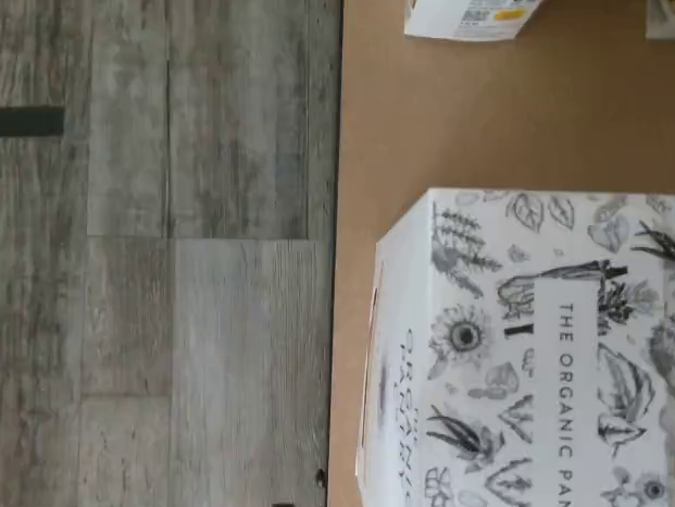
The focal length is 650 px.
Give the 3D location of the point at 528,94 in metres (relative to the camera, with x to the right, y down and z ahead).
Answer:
(0.100, -0.083, 0.343)

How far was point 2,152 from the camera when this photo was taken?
40.9 centimetres

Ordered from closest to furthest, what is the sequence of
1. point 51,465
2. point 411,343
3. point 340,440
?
point 411,343
point 340,440
point 51,465

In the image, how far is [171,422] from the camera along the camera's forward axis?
1.313ft

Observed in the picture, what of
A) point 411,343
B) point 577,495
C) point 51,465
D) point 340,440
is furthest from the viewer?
point 51,465

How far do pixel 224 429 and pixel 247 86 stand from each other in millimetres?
213

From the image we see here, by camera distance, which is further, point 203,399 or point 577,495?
point 203,399

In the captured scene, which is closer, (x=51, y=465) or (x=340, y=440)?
(x=340, y=440)

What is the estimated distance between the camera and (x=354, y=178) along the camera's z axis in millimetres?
340

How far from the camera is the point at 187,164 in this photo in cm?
41.1

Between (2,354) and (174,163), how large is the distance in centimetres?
15.4

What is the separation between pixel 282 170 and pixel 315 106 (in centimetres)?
4.6

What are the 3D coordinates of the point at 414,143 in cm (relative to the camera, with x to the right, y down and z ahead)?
(4.0, -5.7, 34.1)

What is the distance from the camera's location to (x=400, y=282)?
0.201 m

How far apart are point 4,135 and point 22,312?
109mm

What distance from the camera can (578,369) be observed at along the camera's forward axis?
5.87 inches

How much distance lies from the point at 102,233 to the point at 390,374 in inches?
10.40

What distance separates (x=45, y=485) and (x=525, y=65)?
0.365m

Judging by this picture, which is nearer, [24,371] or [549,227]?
[549,227]

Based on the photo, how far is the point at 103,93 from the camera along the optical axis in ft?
1.352

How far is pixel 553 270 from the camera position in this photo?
0.152 meters

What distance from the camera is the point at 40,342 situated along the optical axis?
40.1 cm

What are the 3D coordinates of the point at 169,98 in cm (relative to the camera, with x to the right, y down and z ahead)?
(-10.5, -9.6, 41.3)
